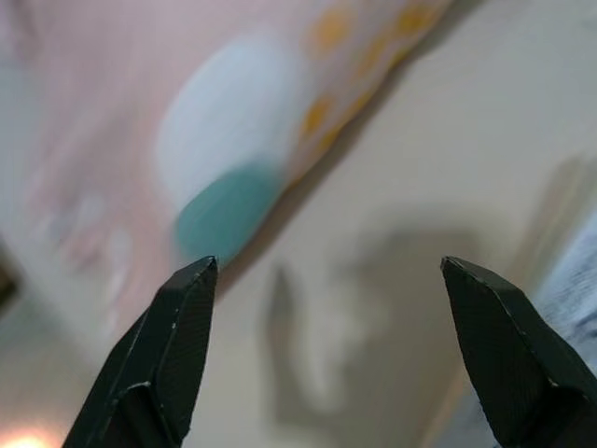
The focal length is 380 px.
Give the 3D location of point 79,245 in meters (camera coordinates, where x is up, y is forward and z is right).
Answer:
(-0.011, 0.158, -0.090)

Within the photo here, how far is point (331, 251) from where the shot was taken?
0.17 m

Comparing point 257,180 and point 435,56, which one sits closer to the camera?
point 257,180

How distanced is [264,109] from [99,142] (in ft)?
0.21

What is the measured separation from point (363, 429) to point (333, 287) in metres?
0.06

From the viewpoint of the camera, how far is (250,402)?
0.516 feet

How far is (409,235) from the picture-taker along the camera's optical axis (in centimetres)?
16.0

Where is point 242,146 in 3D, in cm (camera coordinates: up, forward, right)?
(2.4, 12.5, -1.8)

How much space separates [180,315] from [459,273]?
0.07 metres

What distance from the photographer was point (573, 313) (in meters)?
0.13

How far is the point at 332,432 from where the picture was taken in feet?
0.47

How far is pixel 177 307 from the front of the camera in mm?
81

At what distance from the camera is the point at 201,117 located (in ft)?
0.40

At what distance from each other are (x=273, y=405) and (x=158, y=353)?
0.10 metres

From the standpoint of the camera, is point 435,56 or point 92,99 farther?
point 435,56

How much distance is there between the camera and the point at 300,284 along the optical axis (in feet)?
0.55

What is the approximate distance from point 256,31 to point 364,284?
0.339 feet

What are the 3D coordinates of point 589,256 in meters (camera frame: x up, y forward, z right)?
(-0.013, 0.133, 0.104)

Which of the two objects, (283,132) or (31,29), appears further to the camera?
(31,29)

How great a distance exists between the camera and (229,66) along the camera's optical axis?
12.1 centimetres
